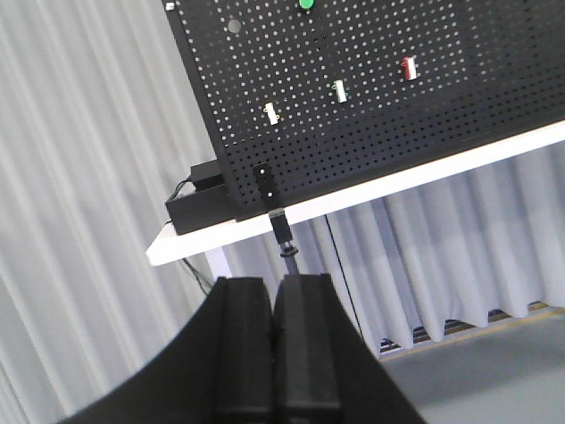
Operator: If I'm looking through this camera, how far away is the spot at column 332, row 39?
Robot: ~29.3 inches
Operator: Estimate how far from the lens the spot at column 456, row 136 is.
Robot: ~31.4 inches
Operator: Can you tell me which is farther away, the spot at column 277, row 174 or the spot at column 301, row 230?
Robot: the spot at column 301, row 230
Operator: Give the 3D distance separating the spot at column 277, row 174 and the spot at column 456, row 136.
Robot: ~12.9 inches
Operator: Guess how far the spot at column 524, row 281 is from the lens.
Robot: ~63.6 inches
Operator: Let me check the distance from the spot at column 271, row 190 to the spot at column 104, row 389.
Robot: ~48.3 inches
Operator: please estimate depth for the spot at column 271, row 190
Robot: ~31.5 inches
